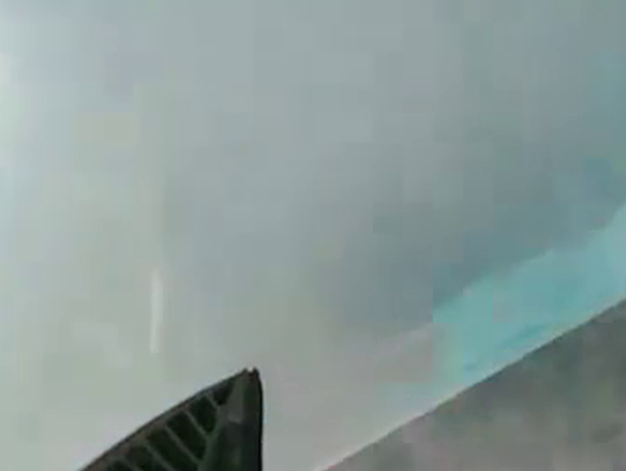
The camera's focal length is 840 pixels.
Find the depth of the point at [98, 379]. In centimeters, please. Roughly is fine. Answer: 14 cm
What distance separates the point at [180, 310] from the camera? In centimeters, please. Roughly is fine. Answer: 14 cm
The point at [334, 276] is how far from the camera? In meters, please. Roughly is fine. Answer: 0.14 m
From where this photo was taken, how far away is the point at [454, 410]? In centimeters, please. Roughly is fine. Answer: 14 cm
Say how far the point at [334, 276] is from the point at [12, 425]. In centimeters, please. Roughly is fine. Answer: 6 cm
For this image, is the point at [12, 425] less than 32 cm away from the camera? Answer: Yes
